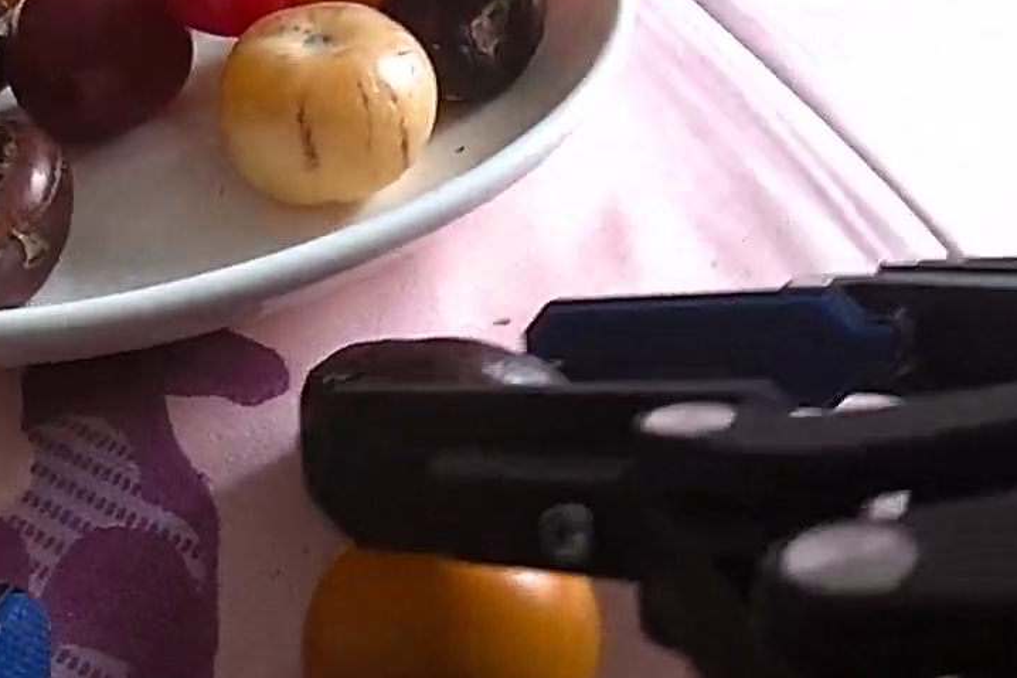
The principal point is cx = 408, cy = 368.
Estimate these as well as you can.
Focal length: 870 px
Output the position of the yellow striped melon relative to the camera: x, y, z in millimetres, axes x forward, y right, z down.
(145, -13, -42)
